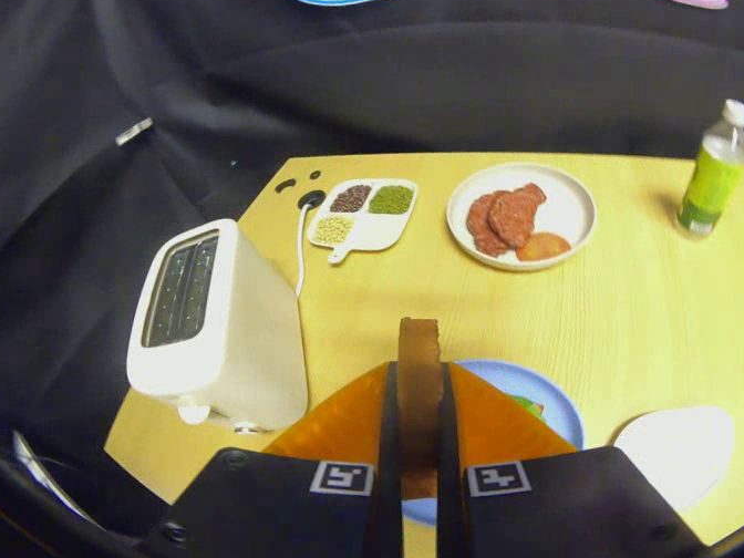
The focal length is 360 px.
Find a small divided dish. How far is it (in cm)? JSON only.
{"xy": [359, 220], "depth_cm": 54.0}
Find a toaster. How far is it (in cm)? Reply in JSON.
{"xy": [217, 337], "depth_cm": 23.5}
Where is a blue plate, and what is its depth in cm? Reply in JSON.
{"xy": [512, 378], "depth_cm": 31.2}
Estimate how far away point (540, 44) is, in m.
0.48
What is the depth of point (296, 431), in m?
0.09
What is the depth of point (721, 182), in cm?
31.6
